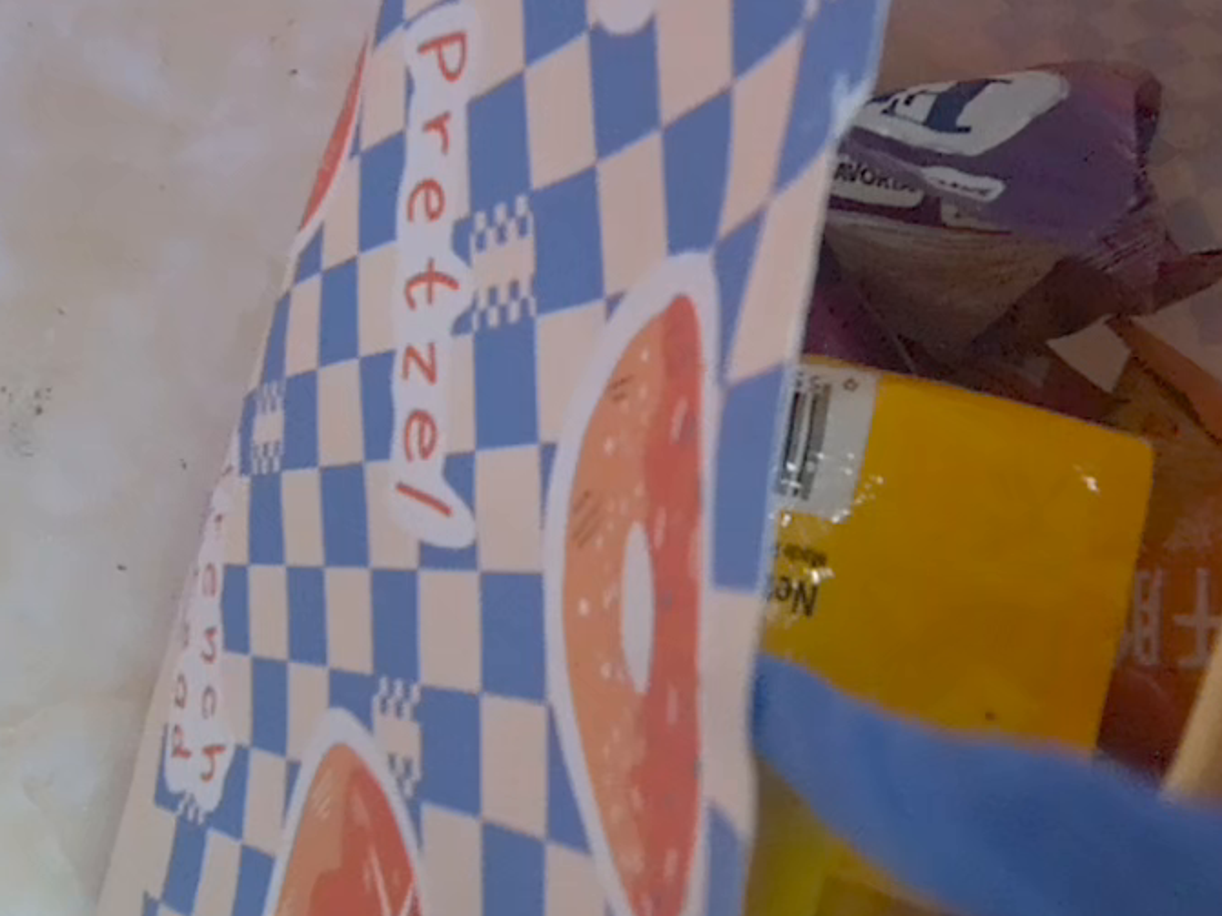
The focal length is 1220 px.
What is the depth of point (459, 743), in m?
0.125
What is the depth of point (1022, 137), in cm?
23.6
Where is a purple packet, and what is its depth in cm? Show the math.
Pixel: (1004, 239)
Endpoints: (1009, 74), (1061, 333)
Span in pixels = √((1061 - 1009)² + (333 - 74)²) = 264 px
Actual span ≈ 5.5 cm
Distance from the camera = focal length × actual span / span in pixels = 1220 × 5.5 / 264 = 25.4 cm
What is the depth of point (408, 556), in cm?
14.3
